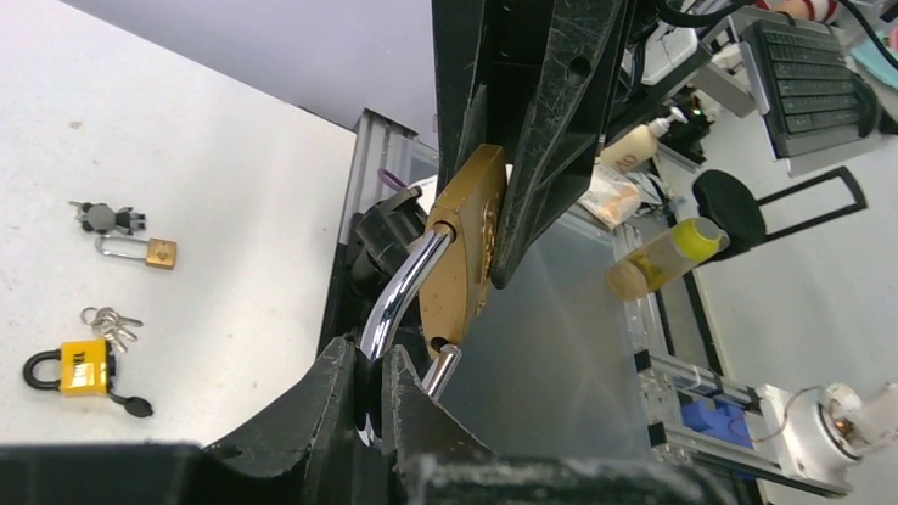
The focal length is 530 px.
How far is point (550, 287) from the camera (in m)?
0.817
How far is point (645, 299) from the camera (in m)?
0.911
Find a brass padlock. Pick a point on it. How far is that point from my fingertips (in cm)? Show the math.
Where the fingertips would meet: pixel (370, 352), depth ≈ 14.9 cm
Brass padlock: pixel (161, 256), depth ≈ 53.4 cm
Ahead = object depth − fingertip depth = 53.4 − 14.9 = 38.5 cm
Right of the fingertips ≈ -22.7 cm
Down from the fingertips ≈ -5.4 cm
Straight-line distance = √(ahead² + right² + down²) = √(38.5² + (-22.7)² + (-5.4)²) = 45.0 cm
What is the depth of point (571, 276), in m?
0.854
